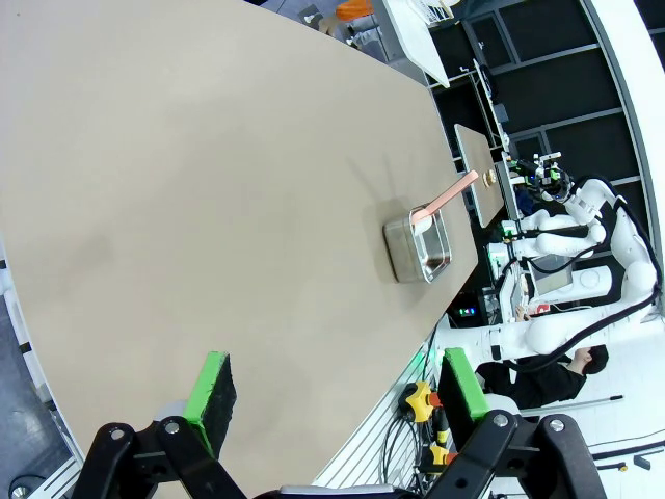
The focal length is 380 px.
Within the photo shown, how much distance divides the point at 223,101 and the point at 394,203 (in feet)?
1.297

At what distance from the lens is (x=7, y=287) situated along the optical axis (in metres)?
0.183

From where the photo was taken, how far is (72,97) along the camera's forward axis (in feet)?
0.753

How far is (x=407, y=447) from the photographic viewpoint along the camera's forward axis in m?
0.863

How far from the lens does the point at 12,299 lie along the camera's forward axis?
0.611 ft

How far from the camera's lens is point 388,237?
62.0 cm

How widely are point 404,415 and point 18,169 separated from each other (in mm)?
899

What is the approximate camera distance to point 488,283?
2.015 m

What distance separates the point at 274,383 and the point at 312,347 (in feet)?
0.233

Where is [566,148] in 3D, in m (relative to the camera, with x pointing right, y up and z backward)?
(2.898, 1.321, -3.886)

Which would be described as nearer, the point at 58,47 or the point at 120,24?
the point at 58,47

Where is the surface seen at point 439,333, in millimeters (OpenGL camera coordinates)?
(335, -241, -1125)

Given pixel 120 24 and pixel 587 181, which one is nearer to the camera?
pixel 120 24

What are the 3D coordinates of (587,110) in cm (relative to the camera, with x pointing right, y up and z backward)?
(311.7, 176.0, -360.3)

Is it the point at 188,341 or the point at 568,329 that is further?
the point at 568,329

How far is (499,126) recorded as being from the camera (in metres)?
3.967

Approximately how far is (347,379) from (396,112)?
2.006ft

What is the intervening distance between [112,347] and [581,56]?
5175 mm

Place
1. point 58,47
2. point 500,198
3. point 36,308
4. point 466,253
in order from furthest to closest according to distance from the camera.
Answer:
point 500,198 → point 466,253 → point 58,47 → point 36,308

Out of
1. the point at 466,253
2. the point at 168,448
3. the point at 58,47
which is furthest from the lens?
the point at 466,253

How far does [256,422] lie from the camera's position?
32.9 cm

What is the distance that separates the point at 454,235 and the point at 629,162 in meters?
4.282

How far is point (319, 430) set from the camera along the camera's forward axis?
39.9 cm
